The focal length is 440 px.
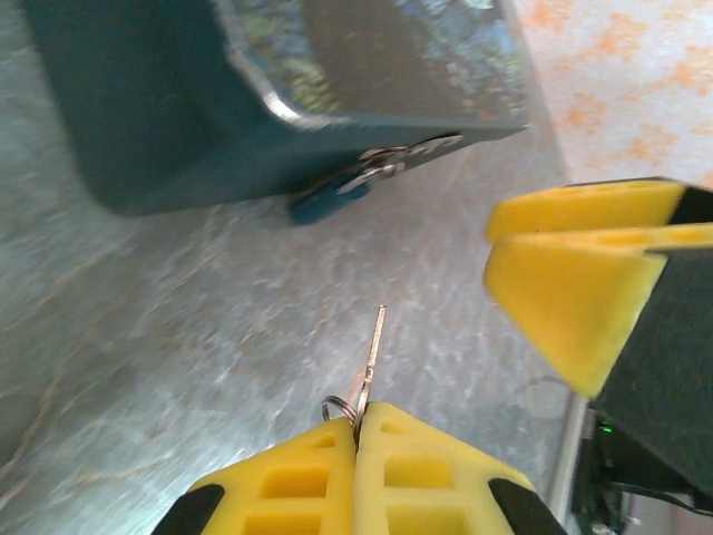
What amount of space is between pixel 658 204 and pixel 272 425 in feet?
0.476

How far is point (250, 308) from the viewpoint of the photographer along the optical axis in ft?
0.502

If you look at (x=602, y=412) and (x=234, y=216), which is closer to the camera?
(x=602, y=412)

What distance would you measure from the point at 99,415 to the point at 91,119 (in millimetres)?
75

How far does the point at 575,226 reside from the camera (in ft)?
0.478

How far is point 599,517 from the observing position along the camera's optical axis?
0.396 meters

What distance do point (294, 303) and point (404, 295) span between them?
3.07 inches

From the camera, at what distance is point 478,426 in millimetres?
263

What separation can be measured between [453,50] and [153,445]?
15.1 centimetres

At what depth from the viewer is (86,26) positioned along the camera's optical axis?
99 mm

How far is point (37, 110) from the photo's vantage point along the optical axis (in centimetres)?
11.3

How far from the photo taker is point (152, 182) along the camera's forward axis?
10.4 centimetres

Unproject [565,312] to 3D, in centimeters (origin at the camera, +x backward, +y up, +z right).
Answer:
(-9.9, -1.0, 4.9)

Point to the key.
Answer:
(373,350)

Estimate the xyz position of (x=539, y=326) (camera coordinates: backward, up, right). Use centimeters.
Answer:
(-10.5, -1.4, 4.5)

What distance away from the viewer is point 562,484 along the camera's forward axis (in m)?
0.337

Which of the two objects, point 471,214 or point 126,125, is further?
point 471,214

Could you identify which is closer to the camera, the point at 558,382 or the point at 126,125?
the point at 126,125
